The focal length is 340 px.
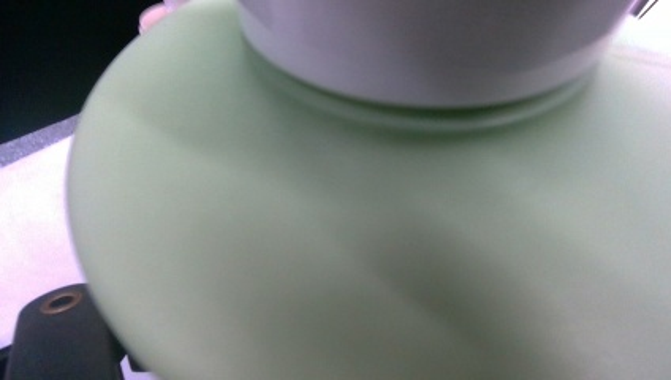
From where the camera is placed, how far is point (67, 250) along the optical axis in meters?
0.284

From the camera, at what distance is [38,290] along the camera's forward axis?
262 mm

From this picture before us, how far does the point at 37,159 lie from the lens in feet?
1.122

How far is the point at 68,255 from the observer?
0.923ft

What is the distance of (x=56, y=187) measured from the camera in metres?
0.322
